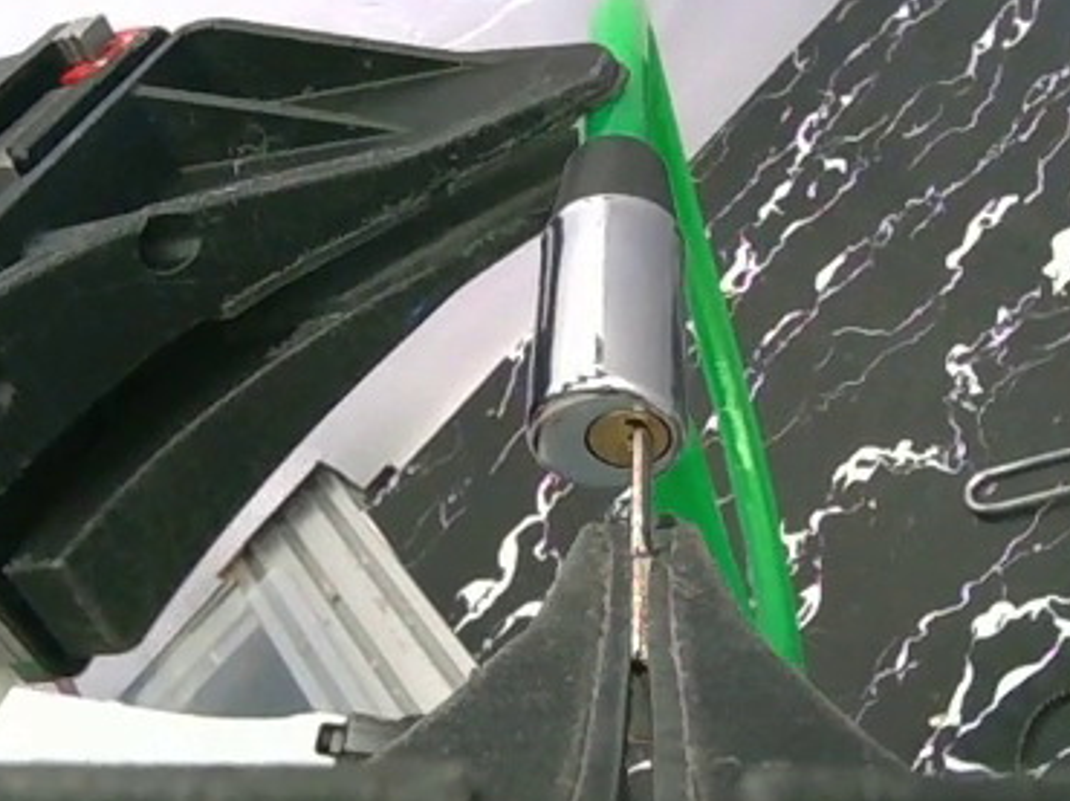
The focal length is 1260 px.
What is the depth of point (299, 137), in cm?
20.5
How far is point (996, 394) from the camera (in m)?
0.599
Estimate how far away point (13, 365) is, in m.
0.162
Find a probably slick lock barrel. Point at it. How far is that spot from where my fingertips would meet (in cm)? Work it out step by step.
Where the fingertips would meet: at (642, 552), depth ≈ 14.9 cm
Probably slick lock barrel: at (608, 255), depth ≈ 17.3 cm
Forward = object depth - fingertip depth = 17.3 - 14.9 = 2.4 cm
Right of the fingertips ≈ -0.5 cm
Down from the fingertips ≈ -3.8 cm
Total distance = sqrt(forward^2 + right^2 + down^2) = sqrt(2.4^2 + (-0.5)^2 + (-3.8)^2) = 4.5 cm
